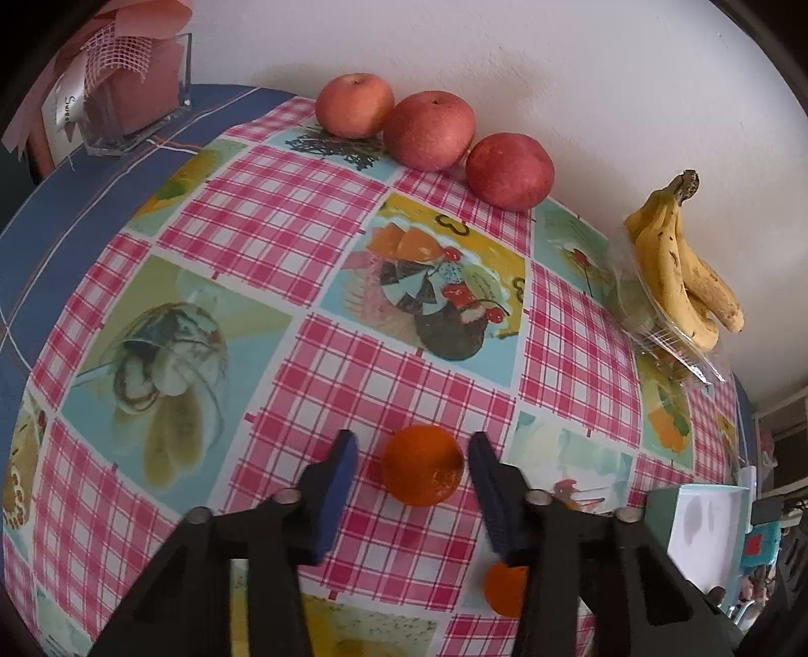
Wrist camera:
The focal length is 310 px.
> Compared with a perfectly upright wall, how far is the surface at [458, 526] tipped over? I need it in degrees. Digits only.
90
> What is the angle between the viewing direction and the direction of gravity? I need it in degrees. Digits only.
30
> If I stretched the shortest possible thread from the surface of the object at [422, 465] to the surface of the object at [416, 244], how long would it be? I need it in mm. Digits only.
103
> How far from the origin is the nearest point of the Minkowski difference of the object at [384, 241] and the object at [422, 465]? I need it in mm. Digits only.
102
